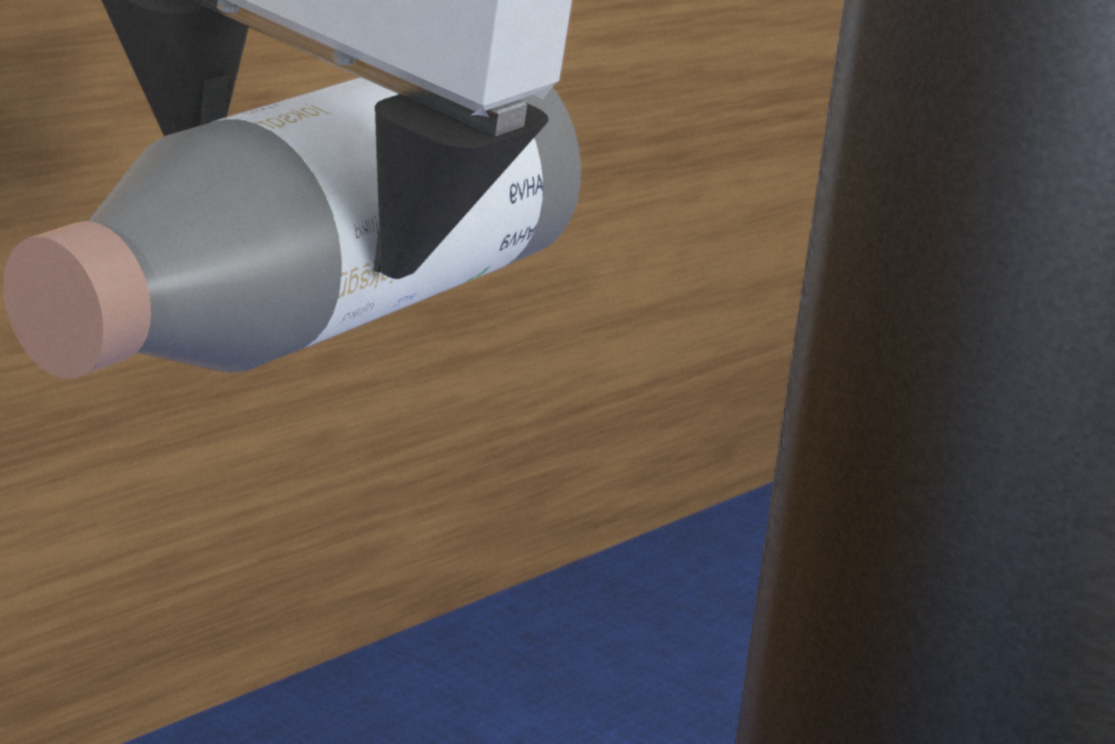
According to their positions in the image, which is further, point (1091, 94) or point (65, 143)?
point (65, 143)

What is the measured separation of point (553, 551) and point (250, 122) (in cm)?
47.6

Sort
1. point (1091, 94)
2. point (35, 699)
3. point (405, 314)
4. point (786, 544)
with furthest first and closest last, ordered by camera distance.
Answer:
point (405, 314) → point (35, 699) → point (786, 544) → point (1091, 94)

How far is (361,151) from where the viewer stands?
54.2 cm

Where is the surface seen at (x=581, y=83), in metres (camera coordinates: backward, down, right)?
(-0.893, -0.104, 0.009)

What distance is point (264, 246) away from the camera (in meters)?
0.517

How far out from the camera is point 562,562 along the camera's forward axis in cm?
99.9

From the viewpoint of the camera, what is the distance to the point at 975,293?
22.1 cm

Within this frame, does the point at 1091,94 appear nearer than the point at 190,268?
Yes

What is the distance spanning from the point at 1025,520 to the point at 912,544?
1.2cm

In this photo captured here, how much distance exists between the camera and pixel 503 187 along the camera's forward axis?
572mm

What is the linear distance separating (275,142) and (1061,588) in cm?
33.5

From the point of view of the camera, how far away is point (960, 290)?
0.222 m

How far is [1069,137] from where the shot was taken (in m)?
0.214

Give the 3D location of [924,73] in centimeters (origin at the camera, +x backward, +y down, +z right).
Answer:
(-22.5, -2.7, 3.3)

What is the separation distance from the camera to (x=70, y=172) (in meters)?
0.705

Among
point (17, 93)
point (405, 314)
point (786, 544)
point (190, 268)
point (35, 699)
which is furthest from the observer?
point (405, 314)

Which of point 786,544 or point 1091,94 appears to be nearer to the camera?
point 1091,94

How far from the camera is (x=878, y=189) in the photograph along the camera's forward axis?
0.232 metres

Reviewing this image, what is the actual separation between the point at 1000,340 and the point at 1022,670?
0.097ft

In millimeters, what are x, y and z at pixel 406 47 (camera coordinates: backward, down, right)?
(-504, -66, -31)

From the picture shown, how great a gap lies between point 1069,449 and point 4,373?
535 millimetres

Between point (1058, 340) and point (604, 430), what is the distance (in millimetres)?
775
